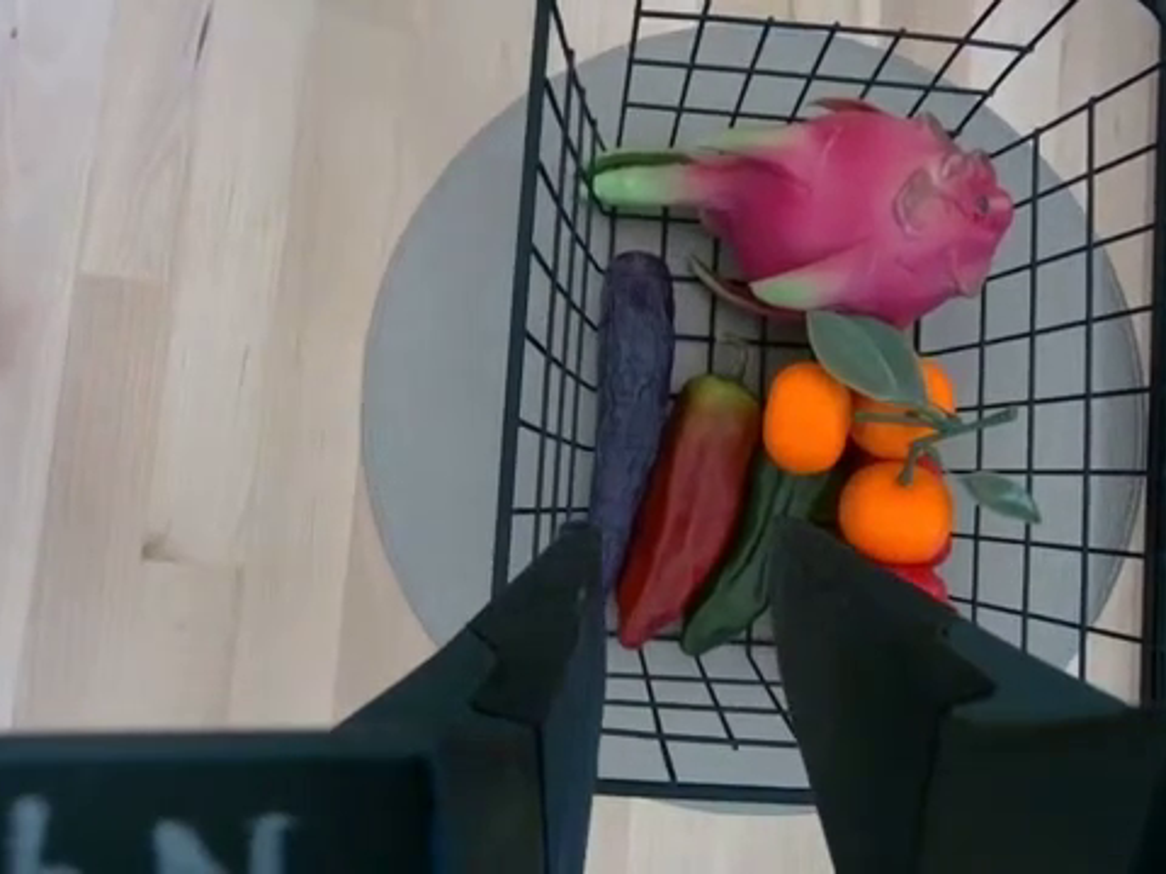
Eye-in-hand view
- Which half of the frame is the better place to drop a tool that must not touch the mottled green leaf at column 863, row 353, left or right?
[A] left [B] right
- A
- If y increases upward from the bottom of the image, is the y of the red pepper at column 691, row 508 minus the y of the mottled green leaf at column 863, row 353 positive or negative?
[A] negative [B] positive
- A
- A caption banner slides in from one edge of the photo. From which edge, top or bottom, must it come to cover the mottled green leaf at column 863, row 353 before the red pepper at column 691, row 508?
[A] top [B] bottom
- A
